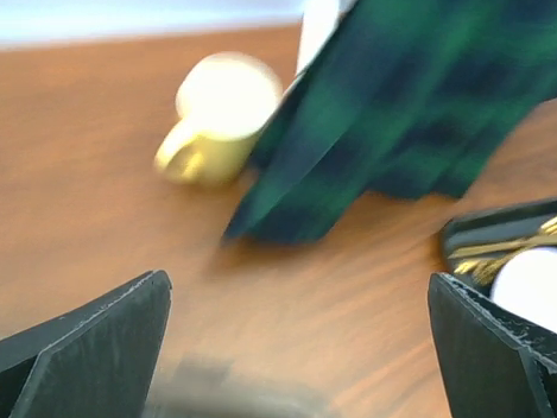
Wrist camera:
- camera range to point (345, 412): 407 mm
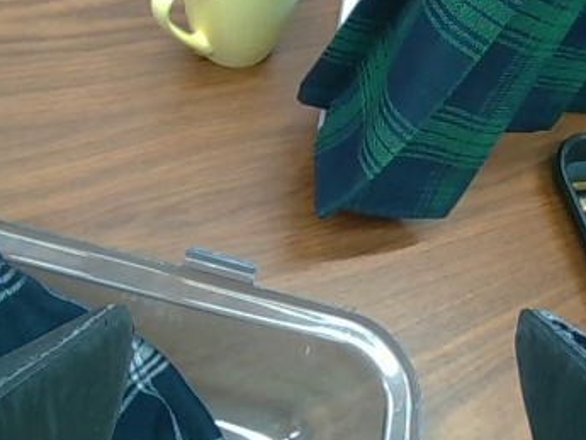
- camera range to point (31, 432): 106 mm
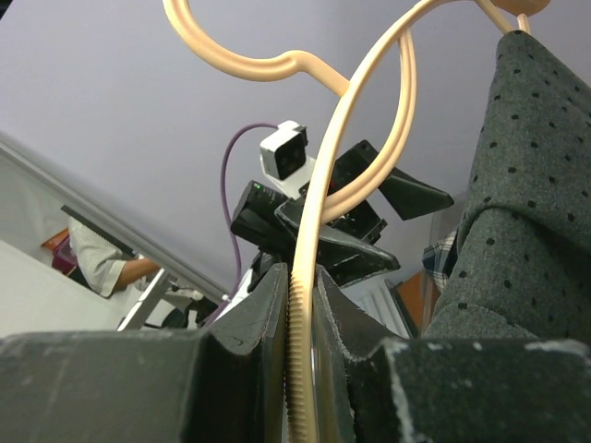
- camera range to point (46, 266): 2456 mm
